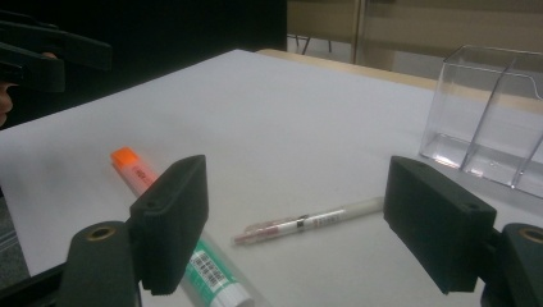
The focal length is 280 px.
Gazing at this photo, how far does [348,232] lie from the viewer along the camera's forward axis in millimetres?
230

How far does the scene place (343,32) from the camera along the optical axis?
1742 mm

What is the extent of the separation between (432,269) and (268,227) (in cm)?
16.8

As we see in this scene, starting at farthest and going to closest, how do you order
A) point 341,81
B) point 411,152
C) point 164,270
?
1. point 341,81
2. point 411,152
3. point 164,270

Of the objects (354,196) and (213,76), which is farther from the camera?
(213,76)

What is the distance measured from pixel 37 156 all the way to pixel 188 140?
19.7 cm

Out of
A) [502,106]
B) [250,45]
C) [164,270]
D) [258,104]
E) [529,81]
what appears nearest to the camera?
[164,270]

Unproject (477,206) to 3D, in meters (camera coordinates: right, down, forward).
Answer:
(0.050, 0.013, 0.067)

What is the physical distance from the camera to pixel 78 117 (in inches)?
17.39

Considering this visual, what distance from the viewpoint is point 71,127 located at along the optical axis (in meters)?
0.417

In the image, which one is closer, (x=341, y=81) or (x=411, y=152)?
(x=411, y=152)

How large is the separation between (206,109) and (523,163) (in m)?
0.380

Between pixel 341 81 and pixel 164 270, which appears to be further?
pixel 341 81

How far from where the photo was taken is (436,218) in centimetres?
7.5

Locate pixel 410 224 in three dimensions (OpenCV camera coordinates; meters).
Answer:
(0.043, 0.022, 0.086)

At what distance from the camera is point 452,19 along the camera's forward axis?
1.376m

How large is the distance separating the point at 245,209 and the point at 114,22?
723mm

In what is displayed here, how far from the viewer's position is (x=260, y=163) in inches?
12.34

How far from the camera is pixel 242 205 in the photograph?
264 mm

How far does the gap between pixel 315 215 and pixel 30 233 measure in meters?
0.262

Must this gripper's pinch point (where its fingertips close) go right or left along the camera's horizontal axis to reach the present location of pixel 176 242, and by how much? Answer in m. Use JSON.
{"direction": "left", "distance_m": 0.033}

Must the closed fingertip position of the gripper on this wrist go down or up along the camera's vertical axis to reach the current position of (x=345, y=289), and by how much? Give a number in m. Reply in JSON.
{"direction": "down", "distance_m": 0.086}

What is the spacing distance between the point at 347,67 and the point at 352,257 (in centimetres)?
47.2

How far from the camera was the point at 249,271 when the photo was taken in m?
0.208

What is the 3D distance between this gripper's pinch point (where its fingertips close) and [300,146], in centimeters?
22.3

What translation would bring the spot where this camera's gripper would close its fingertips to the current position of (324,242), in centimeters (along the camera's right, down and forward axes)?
(3.5, 6.3, 11.1)

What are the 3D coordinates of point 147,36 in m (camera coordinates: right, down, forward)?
(-0.359, -0.347, 0.810)
